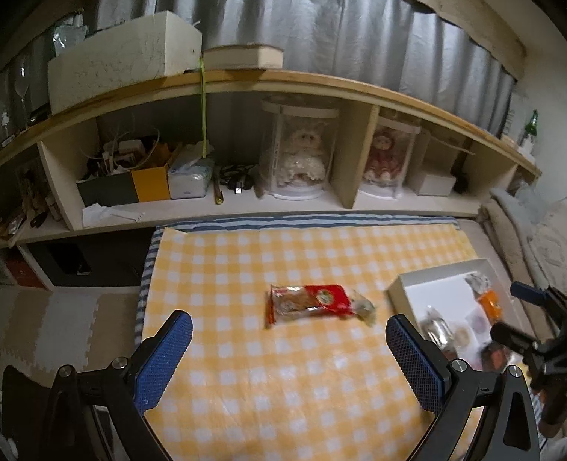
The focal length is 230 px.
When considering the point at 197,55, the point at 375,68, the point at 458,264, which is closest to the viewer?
the point at 197,55

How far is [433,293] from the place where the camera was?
0.407 meters

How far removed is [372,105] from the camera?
0.396 metres

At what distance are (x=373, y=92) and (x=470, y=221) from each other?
0.601 metres

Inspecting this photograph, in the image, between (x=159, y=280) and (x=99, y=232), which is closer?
(x=159, y=280)

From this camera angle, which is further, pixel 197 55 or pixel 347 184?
pixel 347 184

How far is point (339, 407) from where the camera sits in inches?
10.00

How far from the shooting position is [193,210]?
500mm

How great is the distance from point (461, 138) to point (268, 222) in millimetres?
883

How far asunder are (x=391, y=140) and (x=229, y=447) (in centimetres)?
72.6

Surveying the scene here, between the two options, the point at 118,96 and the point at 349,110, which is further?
the point at 349,110

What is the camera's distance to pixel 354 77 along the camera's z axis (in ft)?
2.005

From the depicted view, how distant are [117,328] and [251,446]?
21.05 inches

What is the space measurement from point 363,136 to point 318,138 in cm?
11.2

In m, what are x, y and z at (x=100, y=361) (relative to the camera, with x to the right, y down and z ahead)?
(-0.496, 0.336, 0.427)

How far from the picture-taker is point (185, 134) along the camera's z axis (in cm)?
61.6

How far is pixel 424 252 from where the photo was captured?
19.04 inches

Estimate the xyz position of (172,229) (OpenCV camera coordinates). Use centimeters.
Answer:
(-20.5, -0.4, 41.1)

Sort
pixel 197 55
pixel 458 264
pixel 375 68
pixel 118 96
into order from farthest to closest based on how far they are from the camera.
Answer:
pixel 375 68 → pixel 458 264 → pixel 197 55 → pixel 118 96

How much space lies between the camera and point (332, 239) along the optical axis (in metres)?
0.468

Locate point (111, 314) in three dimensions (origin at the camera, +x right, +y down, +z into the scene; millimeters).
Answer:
(-514, 236, 543)

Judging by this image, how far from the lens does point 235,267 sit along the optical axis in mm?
397

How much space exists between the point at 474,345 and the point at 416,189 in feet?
1.645
